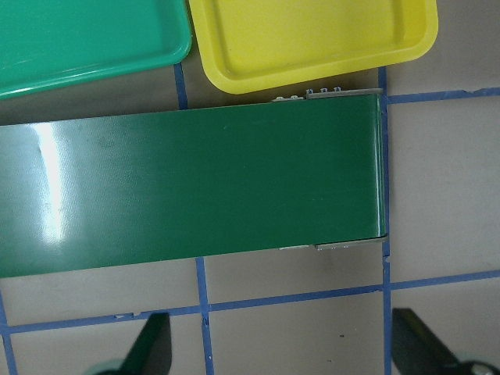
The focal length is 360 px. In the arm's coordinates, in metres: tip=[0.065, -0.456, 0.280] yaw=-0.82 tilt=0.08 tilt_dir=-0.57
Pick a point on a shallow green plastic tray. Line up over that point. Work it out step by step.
Shallow green plastic tray: pixel (58, 43)
Where the gripper would land: (247, 225)
Gap right in the picture ≈ -0.199 m
Gap up in the picture ≈ 0.198 m
Picture right, in the arm's axes = (cos(yaw), sin(yaw)) = (cos(-0.82), sin(-0.82)) = (0.682, -0.731)
Picture up, in the arm's axes = (-sin(yaw), cos(yaw)) = (0.731, 0.682)
Move = gap right * picture right + gap up * picture up = -0.199 * (0.682, -0.731) + 0.198 * (0.731, 0.682) = (0.009, 0.281) m
Target = tip + move = (0.065, -0.456) + (0.009, 0.281) = (0.074, -0.175) m
Distance to move = sqrt(0.009^2 + 0.281^2) = 0.281 m
Lined up before moving (within 0.02 m)? 0.281 >= 0.02, so no
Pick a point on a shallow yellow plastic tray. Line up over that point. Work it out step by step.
Shallow yellow plastic tray: pixel (259, 44)
Where the gripper would land: (247, 225)
Gap right in the picture ≈ 0.022 m
Gap up in the picture ≈ 0.196 m
Picture right, in the arm's axes = (cos(yaw), sin(yaw)) = (cos(-0.82), sin(-0.82)) = (0.682, -0.731)
Picture up, in the arm's axes = (-sin(yaw), cos(yaw)) = (0.731, 0.682)
Move = gap right * picture right + gap up * picture up = 0.022 * (0.682, -0.731) + 0.196 * (0.731, 0.682) = (0.158, 0.118) m
Target = tip + move = (0.065, -0.456) + (0.158, 0.118) = (0.223, -0.338) m
Distance to move = sqrt(0.158^2 + 0.118^2) = 0.197 m
Lined up before moving (within 0.02 m)? 0.197 >= 0.02, so no
